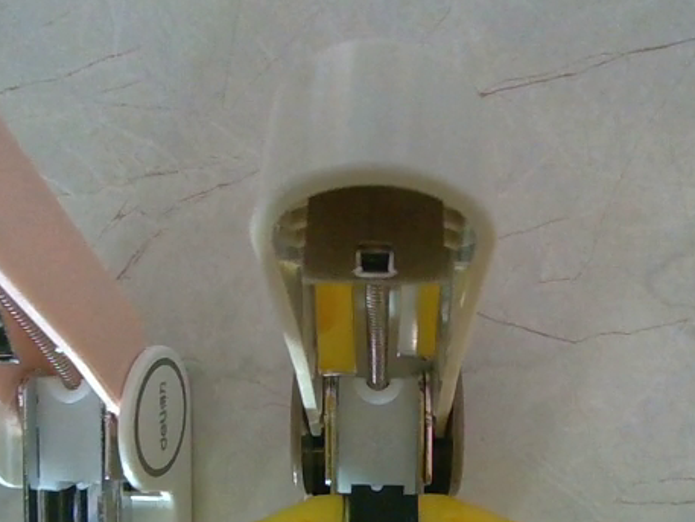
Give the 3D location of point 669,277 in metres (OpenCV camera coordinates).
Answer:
(0.061, 0.003, 0.110)

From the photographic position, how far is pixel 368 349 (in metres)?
0.083

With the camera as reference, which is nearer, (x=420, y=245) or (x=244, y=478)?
(x=420, y=245)

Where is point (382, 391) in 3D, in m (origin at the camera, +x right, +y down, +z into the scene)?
(0.005, 0.020, 0.091)

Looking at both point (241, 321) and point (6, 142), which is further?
point (241, 321)

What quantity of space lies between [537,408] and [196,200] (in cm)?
7.9

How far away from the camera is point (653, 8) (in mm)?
114

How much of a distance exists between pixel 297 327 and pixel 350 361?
1.8 cm

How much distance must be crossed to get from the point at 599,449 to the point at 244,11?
0.111 metres

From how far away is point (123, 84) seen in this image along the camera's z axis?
126 mm

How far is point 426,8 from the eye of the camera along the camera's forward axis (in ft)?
0.392

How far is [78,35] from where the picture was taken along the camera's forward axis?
0.421 ft

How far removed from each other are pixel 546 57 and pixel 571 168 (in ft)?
0.072

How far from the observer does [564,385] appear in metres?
0.112

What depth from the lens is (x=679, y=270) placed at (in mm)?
110

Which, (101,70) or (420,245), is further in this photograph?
(101,70)

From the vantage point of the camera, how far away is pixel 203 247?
0.122 metres

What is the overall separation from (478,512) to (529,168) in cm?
6.6

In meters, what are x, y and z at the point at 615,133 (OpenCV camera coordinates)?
(0.051, -0.024, 0.113)

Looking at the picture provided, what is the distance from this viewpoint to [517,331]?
0.113 meters
